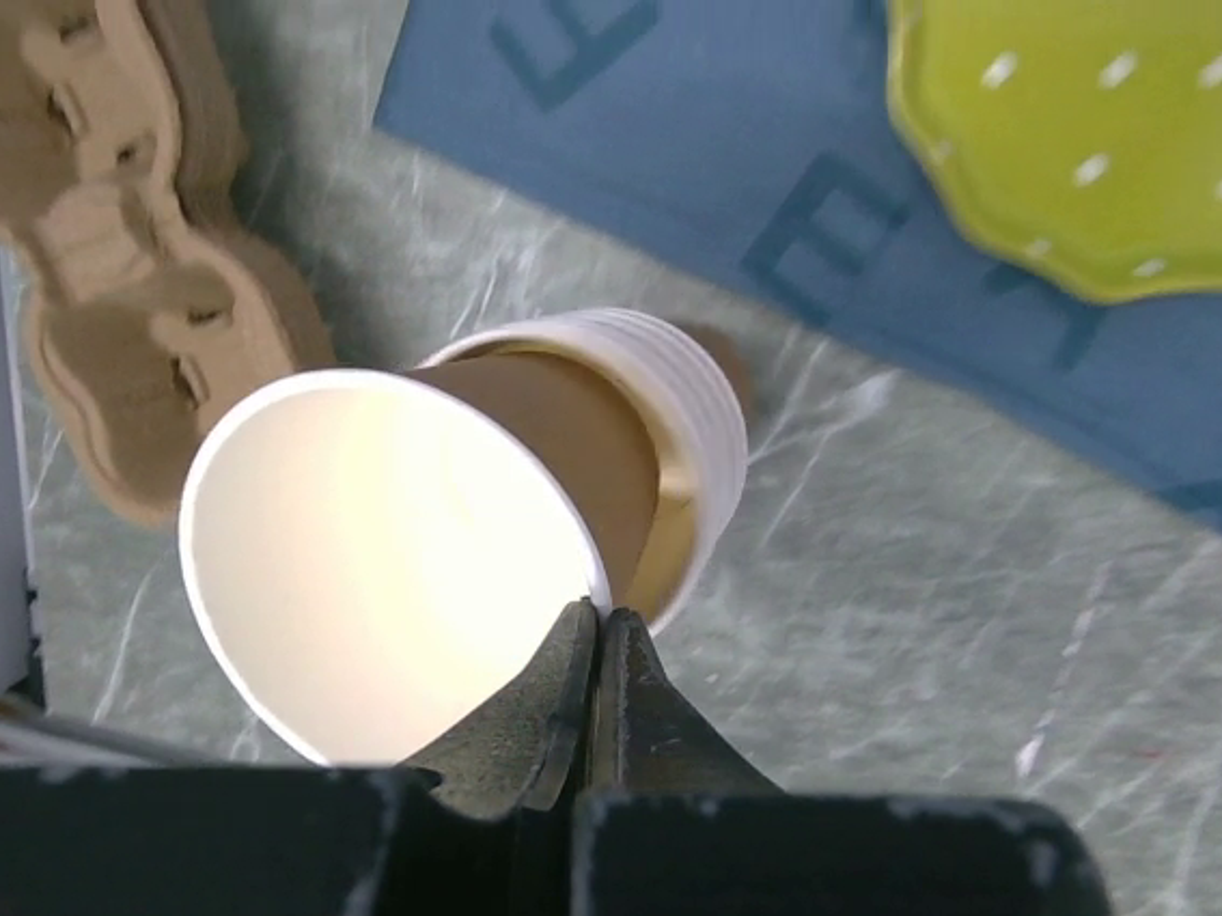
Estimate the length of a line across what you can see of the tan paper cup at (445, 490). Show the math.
Actual size ≈ 9.5 cm
Edges: (218, 660), (598, 377)
Size in the image = sqrt((598 - 218)^2 + (660 - 377)^2) = 474 px
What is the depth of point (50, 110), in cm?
32.0
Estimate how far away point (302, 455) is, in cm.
16.8
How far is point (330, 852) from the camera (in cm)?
3.2
